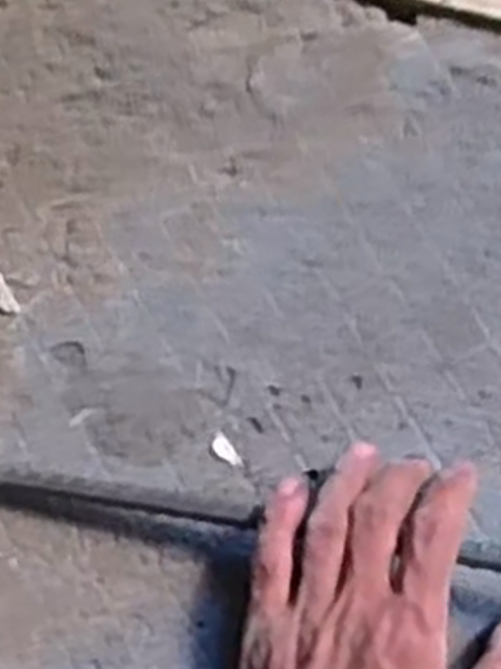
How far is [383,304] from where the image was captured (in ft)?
1.976

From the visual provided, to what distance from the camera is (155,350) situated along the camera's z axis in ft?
1.955

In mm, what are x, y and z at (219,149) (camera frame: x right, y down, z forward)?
(-15, -87, 635)

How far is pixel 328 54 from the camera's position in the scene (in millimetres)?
656

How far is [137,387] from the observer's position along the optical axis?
1.935 feet

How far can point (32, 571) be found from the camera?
21.98 inches

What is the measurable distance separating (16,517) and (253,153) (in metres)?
0.207

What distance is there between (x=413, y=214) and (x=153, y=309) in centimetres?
13.0

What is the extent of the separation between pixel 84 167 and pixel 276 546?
220 millimetres

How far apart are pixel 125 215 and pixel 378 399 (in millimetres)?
149

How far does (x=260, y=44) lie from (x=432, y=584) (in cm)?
29.5

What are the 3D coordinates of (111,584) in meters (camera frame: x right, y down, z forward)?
(-0.061, 0.109, 0.554)

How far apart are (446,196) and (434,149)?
2.5 centimetres

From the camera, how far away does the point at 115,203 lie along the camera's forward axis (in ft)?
2.055

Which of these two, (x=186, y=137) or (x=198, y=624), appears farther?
(x=186, y=137)

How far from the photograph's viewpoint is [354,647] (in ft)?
1.619

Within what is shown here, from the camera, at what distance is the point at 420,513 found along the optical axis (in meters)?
0.513

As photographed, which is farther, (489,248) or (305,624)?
(489,248)

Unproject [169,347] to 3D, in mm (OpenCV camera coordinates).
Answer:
(-37, 6, 597)

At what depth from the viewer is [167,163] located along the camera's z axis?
2.079 feet
